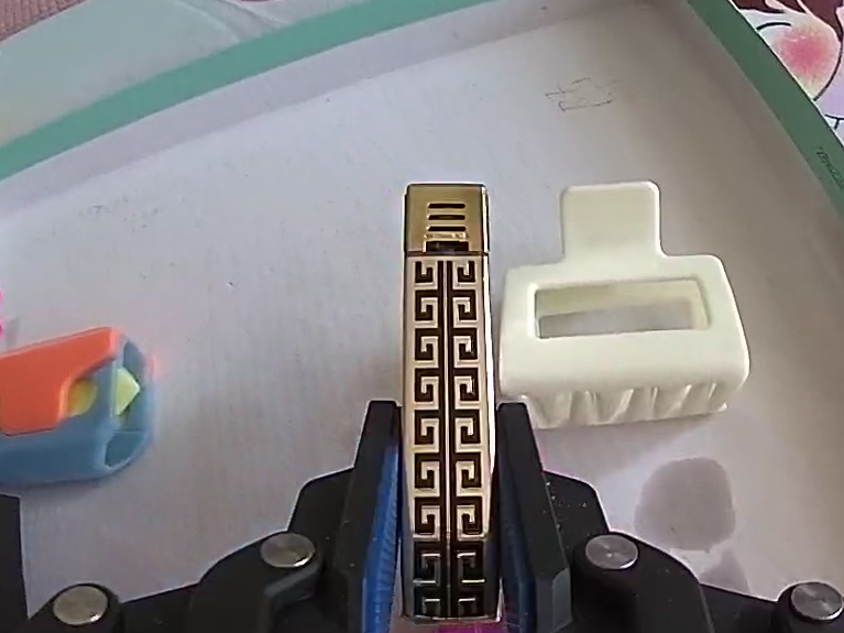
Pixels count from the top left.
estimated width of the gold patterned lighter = 1.5 cm.
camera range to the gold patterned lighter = 11.1 cm.
